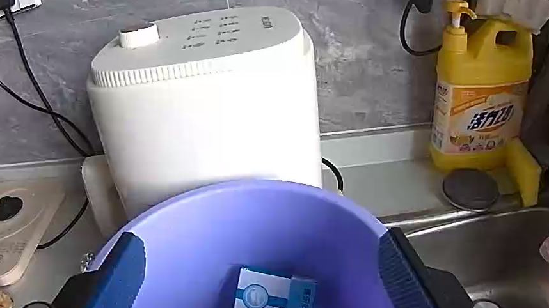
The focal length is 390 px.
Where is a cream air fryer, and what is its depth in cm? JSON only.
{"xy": [208, 97], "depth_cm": 28.1}
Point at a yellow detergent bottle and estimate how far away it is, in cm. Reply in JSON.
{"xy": [482, 68], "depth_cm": 43.3}
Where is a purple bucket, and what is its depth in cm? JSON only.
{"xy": [198, 238], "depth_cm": 29.3}
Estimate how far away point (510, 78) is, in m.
0.44
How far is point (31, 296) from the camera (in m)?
0.39
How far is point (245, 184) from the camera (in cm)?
29.0
